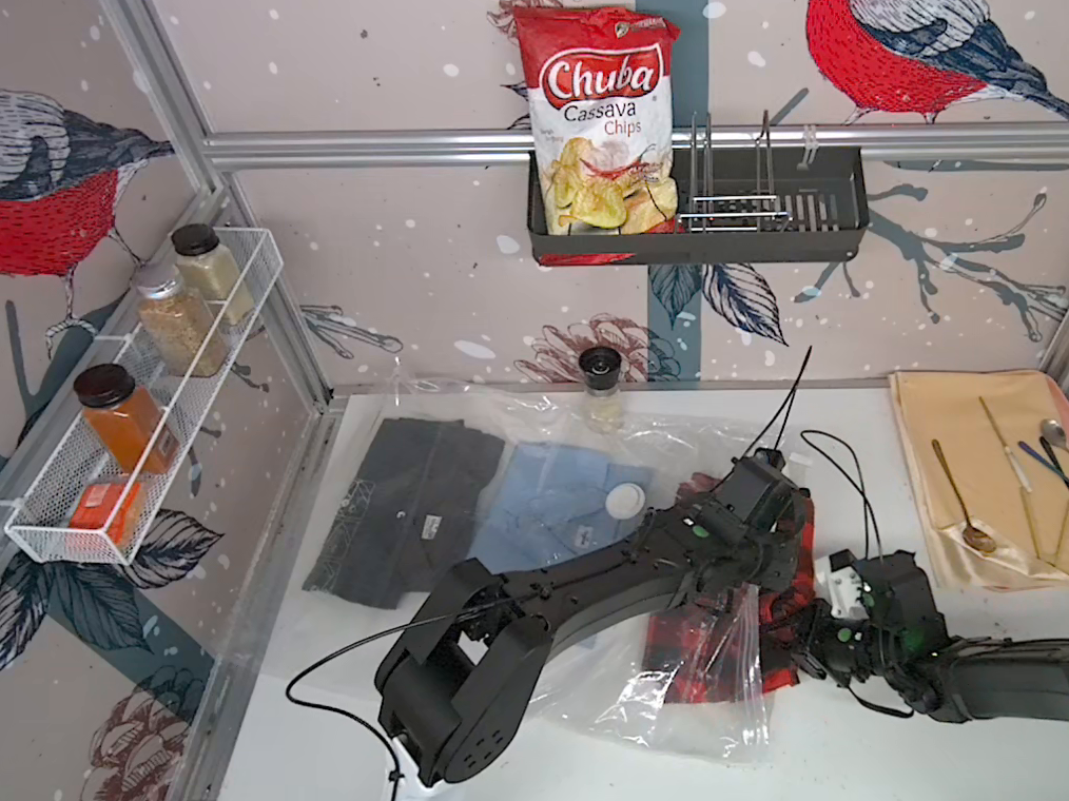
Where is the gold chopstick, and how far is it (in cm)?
(1017, 466), 112.3 cm
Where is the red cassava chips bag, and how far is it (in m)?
(600, 80), 0.830 m
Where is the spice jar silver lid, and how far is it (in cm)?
(182, 336), 77.5 cm
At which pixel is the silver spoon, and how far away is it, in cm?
(1053, 433), 115.4 cm
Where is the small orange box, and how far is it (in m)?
(95, 508), 0.679 m
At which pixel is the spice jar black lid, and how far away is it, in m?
(207, 268), 0.820 m
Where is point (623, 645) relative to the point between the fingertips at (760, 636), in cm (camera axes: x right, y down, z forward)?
-16.6, 1.8, 2.7
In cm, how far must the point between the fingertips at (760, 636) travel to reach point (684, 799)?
20.3
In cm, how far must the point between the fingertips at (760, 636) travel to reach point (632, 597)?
36.4
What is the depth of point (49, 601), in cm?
73.3
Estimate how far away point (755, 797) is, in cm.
83.3
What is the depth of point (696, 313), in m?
1.210
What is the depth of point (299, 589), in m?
0.997
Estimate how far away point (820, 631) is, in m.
0.833
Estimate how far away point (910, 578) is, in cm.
74.5
